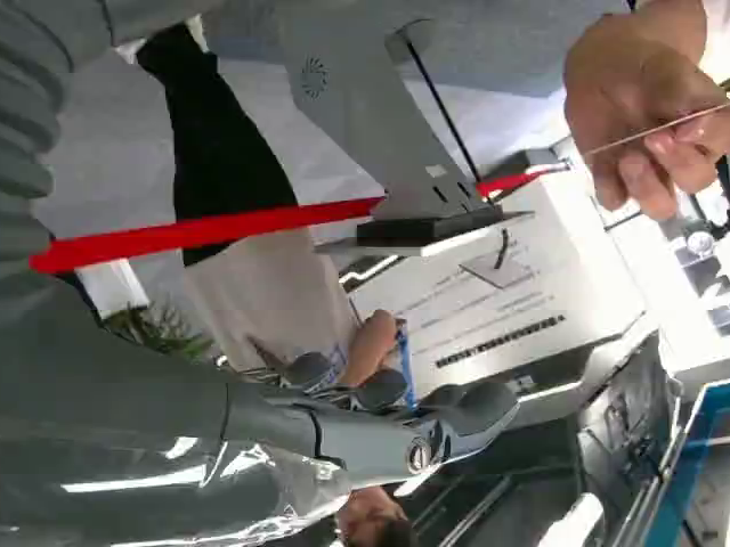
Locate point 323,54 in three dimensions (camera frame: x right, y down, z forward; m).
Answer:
(-0.101, -0.530, 1.194)

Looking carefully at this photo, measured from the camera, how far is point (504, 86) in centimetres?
344.7

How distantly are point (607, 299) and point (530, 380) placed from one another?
1.33 m

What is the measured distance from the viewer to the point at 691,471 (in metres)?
3.13

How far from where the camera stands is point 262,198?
1.21 metres

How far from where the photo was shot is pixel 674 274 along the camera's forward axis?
5244 mm

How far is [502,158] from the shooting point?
5641 millimetres

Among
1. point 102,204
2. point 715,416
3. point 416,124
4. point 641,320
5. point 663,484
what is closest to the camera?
point 416,124

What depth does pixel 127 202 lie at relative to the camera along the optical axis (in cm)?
257.8

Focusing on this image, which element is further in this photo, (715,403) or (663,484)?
(715,403)

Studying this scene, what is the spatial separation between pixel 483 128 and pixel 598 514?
3.00 metres

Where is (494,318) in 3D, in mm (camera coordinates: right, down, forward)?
(1605, 561, 6097)

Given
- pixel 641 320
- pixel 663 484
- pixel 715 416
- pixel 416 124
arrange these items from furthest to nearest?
pixel 641 320, pixel 715 416, pixel 663 484, pixel 416 124

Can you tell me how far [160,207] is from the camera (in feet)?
9.26

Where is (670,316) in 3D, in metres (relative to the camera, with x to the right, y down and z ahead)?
(3.336, 0.469, 5.291)

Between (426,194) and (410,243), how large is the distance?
173mm

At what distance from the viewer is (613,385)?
9.195 ft

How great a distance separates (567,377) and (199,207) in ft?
17.57

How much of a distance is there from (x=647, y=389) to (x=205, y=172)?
3193 mm

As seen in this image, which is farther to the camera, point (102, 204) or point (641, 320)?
point (641, 320)

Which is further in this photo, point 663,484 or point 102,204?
point 663,484

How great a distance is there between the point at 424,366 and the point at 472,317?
104.4cm

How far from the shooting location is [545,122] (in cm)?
494.3
